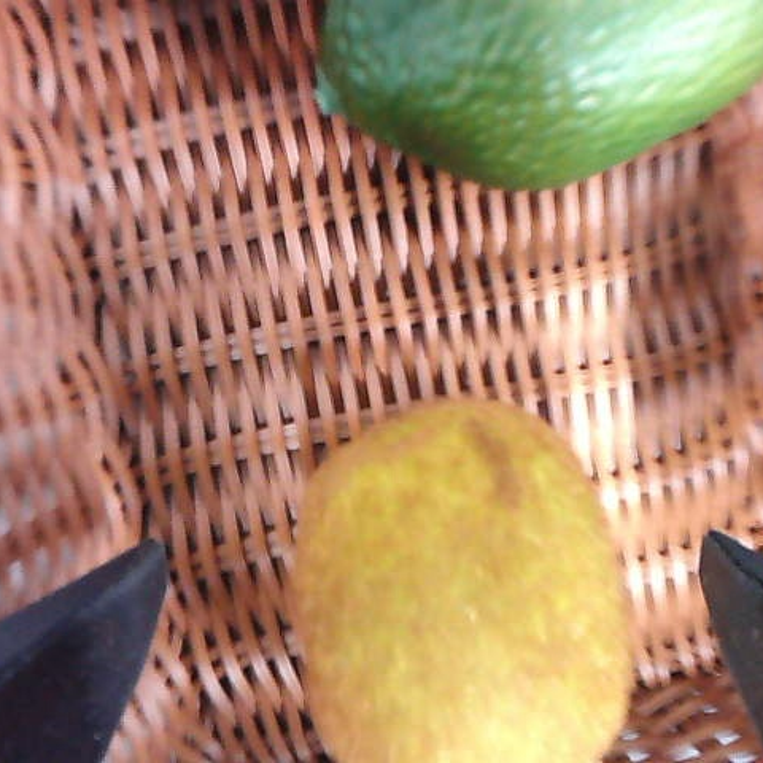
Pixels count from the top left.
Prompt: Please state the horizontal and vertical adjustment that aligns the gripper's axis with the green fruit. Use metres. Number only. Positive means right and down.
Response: [0.016, -0.075]

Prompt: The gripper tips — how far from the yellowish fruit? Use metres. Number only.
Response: 0.017

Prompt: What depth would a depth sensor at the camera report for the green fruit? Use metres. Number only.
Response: 0.104

